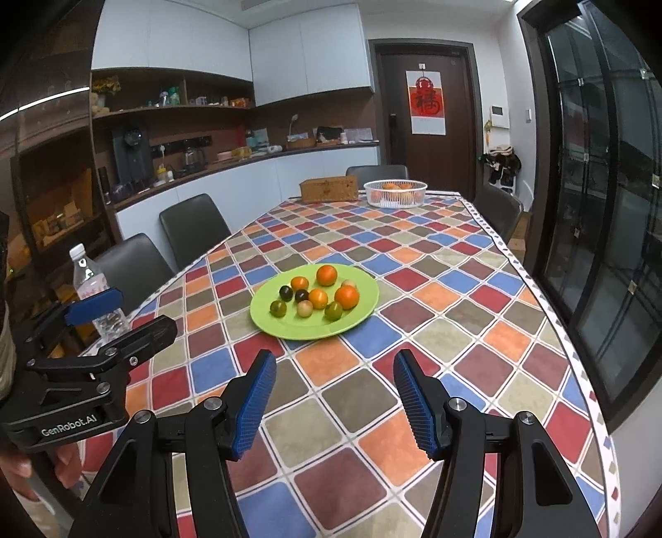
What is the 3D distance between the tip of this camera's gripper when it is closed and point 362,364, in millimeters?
203

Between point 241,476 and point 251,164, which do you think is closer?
point 241,476

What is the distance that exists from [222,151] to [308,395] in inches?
90.80

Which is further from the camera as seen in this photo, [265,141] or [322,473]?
[265,141]

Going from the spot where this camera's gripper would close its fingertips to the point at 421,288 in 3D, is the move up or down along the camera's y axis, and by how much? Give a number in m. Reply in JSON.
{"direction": "up", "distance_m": 0.031}

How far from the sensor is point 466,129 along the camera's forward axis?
1.881m

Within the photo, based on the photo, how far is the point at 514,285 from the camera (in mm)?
420

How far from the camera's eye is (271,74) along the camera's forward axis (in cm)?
159.3

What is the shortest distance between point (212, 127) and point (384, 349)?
7.474 feet

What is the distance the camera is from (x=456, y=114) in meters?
1.835

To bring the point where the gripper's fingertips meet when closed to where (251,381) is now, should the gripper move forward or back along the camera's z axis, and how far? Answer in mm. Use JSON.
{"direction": "back", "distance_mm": 34}

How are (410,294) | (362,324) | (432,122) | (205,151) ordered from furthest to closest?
(432,122), (205,151), (410,294), (362,324)

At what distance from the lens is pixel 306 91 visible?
1.645 meters

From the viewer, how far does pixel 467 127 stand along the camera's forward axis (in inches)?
73.66

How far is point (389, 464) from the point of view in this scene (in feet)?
0.655

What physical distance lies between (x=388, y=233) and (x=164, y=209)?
42.14 inches

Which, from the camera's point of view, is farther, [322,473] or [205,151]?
[205,151]

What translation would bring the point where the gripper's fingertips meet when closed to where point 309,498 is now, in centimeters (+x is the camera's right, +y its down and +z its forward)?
(-2.5, 16.2, 4.6)

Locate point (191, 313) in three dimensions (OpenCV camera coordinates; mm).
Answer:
(-291, 57, 459)

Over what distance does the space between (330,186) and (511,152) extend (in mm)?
1756

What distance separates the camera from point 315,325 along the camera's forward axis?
38.8 cm

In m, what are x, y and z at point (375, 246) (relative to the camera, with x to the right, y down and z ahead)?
(0.103, -0.098, 0.632)

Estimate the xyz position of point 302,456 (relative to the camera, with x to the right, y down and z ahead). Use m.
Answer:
(-0.033, 0.174, 0.216)

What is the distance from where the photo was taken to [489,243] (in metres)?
0.594

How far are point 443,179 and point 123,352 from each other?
2.658 m

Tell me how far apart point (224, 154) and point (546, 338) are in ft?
7.026

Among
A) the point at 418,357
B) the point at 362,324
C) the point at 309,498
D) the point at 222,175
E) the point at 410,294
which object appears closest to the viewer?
the point at 309,498
